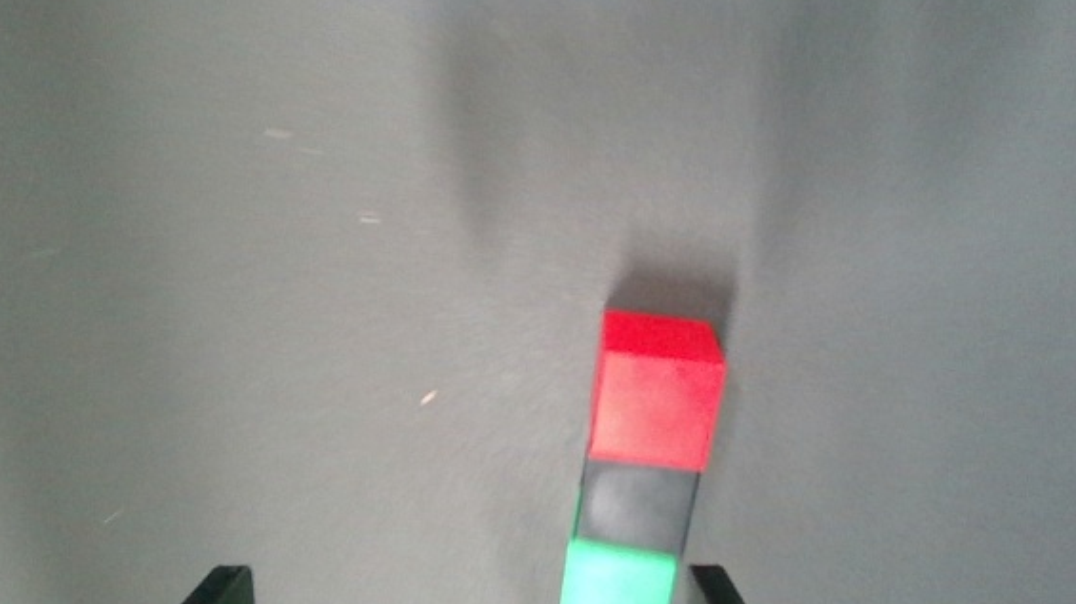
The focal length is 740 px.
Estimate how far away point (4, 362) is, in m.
0.286
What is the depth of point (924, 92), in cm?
20.4
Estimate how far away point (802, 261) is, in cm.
22.4
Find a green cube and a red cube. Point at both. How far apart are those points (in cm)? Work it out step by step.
Green cube: at (616, 585), depth ≈ 24.6 cm
Red cube: at (657, 391), depth ≈ 21.3 cm
Difference in the image plane ≈ 6.8 cm
Depth difference = 24.6 - 21.3 = 3.3 cm
Straight-line distance = √(difference in the image plane² + depth difference²) = √(6.8² + 3.3²) = 7.6 cm
